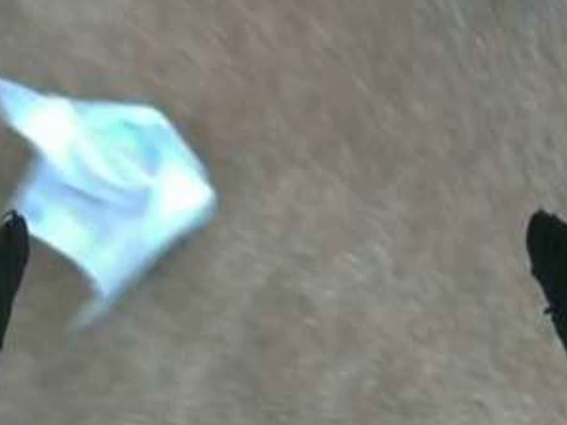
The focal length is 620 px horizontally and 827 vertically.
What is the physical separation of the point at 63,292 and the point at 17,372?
42 mm

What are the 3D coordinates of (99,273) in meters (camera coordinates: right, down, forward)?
(-0.089, 0.022, 0.288)

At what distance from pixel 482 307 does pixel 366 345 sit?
5.2 cm

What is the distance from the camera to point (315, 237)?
0.292 m

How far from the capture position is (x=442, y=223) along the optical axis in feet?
0.929

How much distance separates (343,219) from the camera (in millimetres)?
291

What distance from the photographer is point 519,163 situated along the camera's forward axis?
279 mm

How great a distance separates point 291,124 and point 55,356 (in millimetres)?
152

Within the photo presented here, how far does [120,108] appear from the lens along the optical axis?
0.276 metres

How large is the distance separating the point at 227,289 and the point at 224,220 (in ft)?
0.082

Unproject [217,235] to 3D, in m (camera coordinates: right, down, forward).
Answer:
(-0.034, 0.009, 0.300)

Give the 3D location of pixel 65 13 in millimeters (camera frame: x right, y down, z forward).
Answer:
(-118, -80, 322)

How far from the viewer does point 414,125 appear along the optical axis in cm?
28.8

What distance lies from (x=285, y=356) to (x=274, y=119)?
0.280 feet

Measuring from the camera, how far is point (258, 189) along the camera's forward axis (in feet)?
0.979

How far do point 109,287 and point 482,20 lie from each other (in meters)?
0.197

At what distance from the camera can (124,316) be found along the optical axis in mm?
306

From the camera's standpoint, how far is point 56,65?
0.321 m
